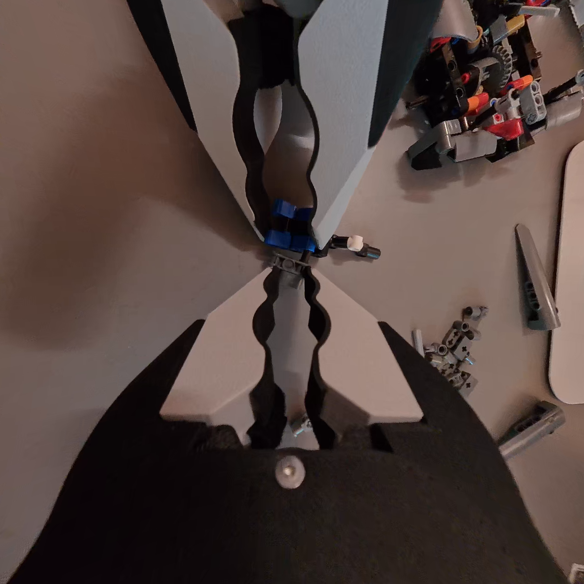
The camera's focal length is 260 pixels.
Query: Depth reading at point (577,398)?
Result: 22.4cm
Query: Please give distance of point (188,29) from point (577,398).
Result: 36.4cm
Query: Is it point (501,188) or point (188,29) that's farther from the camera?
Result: point (501,188)
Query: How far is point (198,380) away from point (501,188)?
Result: 25.6cm
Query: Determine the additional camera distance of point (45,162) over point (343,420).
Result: 6.5cm
